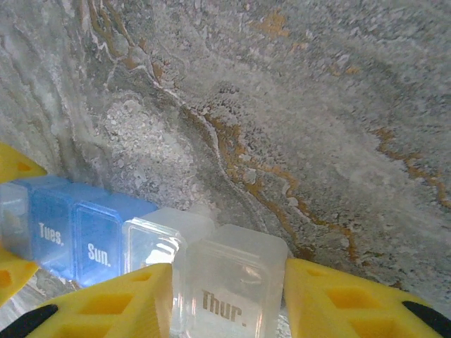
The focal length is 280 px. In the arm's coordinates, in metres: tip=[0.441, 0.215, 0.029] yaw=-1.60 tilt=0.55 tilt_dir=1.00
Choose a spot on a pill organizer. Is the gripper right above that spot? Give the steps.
Pill organizer: pixel (235, 267)
Going straight down, the gripper lands at: (229, 273)
Error right in the picture ≈ 0.005 m
Error up in the picture ≈ 0.006 m
Picture right, in the arm's axes = (cos(yaw), sin(yaw)) = (cos(-1.60), sin(-1.60)) = (-0.029, -1.000)
Picture up, in the arm's axes = (-sin(yaw), cos(yaw)) = (1.000, -0.029)
Move = error right × picture right + error up × picture up = 0.005 × (-0.029, -1.000) + 0.006 × (1.000, -0.029) = (0.006, -0.005) m
Target = tip + move = (0.441, 0.215) + (0.006, -0.005) = (0.447, 0.210) m
Distance to move = √(0.006² + (-0.005)²) = 0.008 m
Lined up (within 0.02 m)? 0.008 < 0.02, so yes
